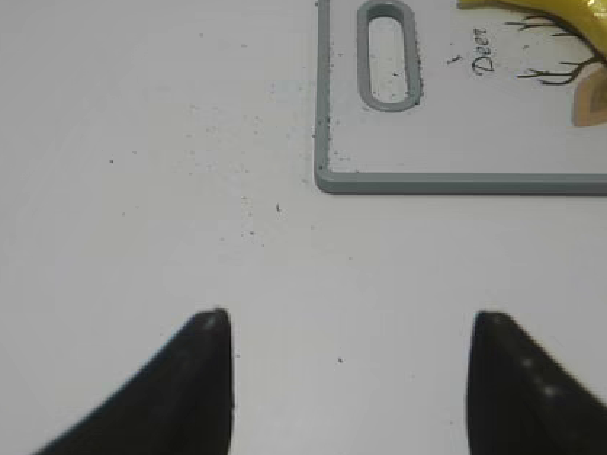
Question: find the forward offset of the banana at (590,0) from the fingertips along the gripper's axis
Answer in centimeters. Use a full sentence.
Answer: The fingertips would draw even with the banana at (590,0) after a forward move of 37.9 centimeters.

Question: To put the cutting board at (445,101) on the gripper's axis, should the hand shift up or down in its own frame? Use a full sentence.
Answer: For pointing at the cutting board at (445,101), the required vertical shift in gripper coordinates is down.

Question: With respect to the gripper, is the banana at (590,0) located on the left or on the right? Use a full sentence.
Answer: Aligning the TCP with the banana at (590,0) requires a shift to the right.

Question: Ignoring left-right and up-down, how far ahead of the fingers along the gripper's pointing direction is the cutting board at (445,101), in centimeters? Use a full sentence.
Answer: Projected onto the approach axis, the distance from the fingertips to the cutting board at (445,101) comes to 34.4 centimeters.

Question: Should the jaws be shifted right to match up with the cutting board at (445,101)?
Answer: Yes.

